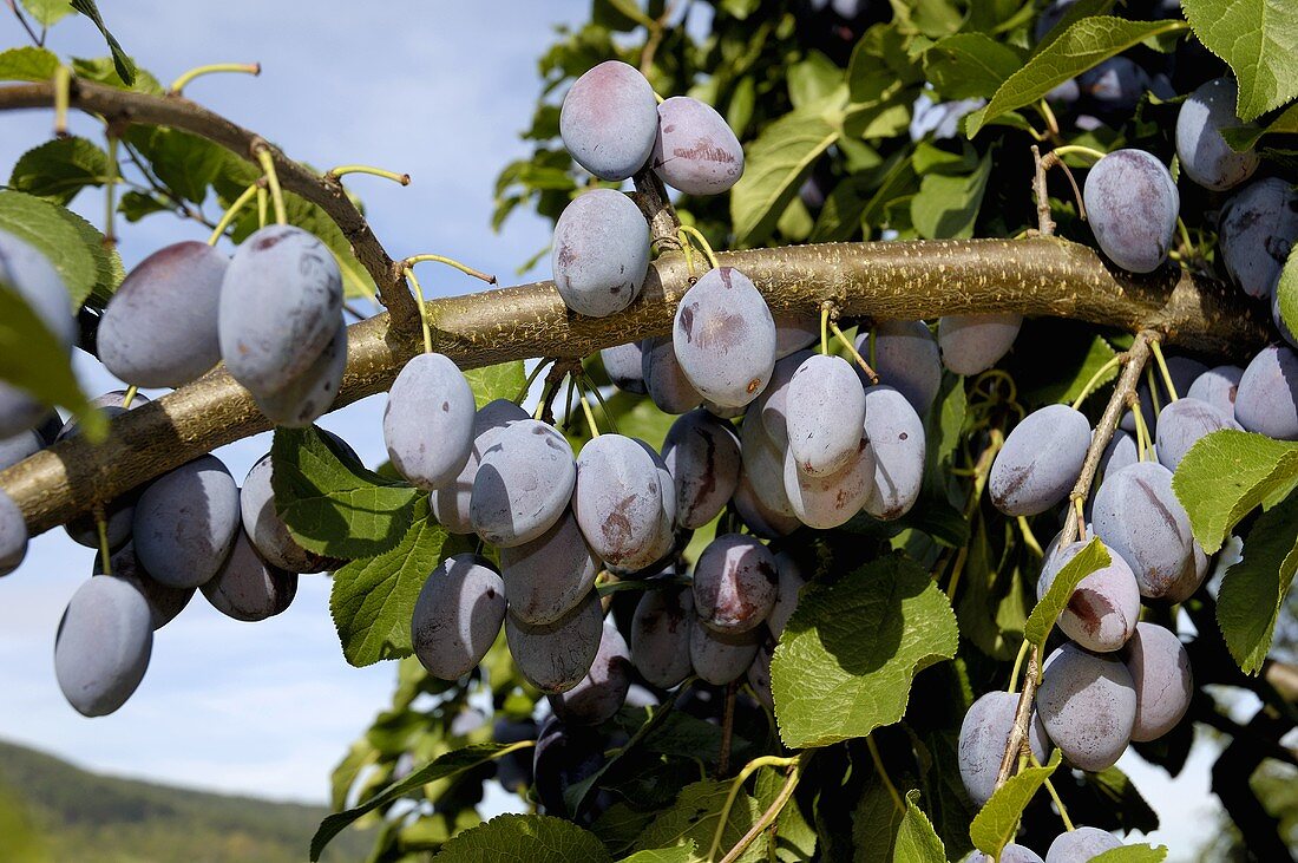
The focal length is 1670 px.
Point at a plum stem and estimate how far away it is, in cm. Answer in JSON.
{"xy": [210, 72], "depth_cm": 43.0}
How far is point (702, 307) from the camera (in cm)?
49.6
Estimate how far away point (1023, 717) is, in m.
0.518
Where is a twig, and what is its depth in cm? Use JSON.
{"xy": [1069, 536], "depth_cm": 53.8}
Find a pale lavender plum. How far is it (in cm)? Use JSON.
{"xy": [277, 306], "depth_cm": 41.0}
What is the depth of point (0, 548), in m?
0.454
